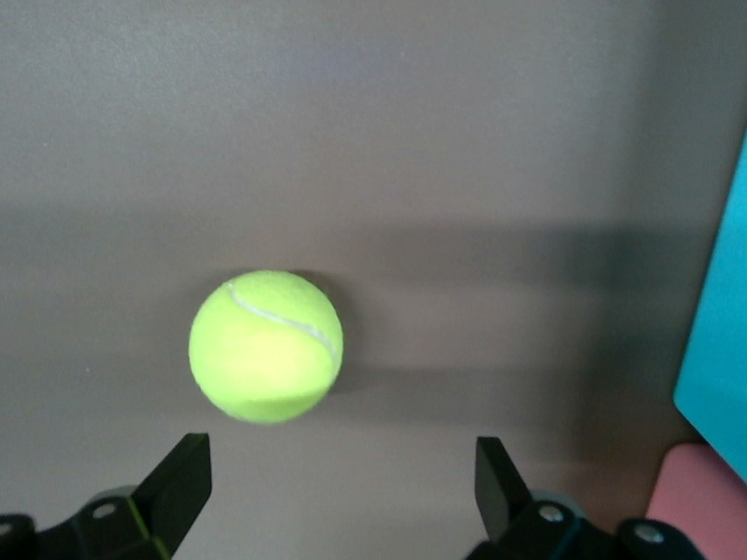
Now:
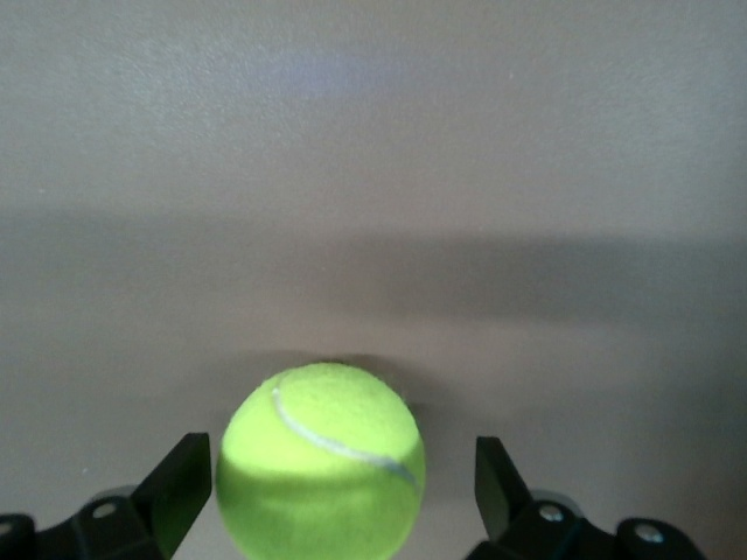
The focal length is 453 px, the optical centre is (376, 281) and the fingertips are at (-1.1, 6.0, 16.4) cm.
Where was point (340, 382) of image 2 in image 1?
[277, 278]
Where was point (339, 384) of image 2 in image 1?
[276, 279]
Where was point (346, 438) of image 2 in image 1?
[279, 311]
